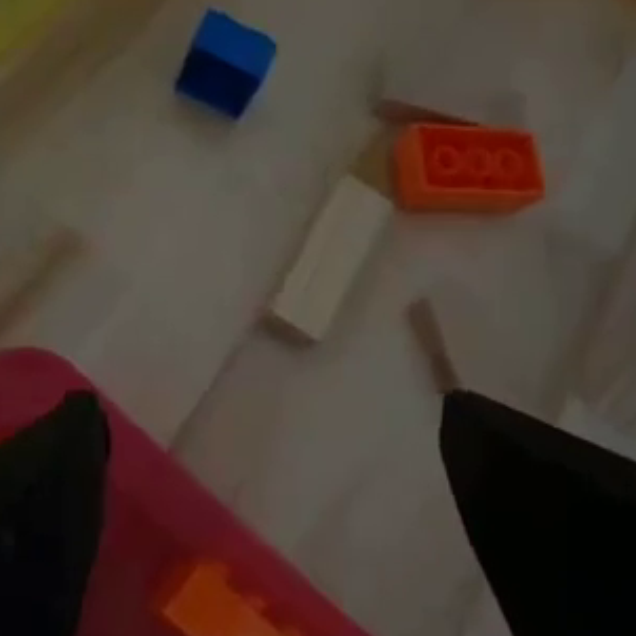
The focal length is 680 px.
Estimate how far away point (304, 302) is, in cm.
27.2
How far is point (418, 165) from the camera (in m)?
0.291
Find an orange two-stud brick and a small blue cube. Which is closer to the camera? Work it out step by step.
Orange two-stud brick: pixel (466, 165), depth ≈ 29.7 cm
Small blue cube: pixel (226, 62), depth ≈ 26.7 cm
Compare the depths: 26.7 < 29.7
Answer: small blue cube
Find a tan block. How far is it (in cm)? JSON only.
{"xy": [329, 260], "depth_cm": 27.8}
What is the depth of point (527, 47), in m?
0.358
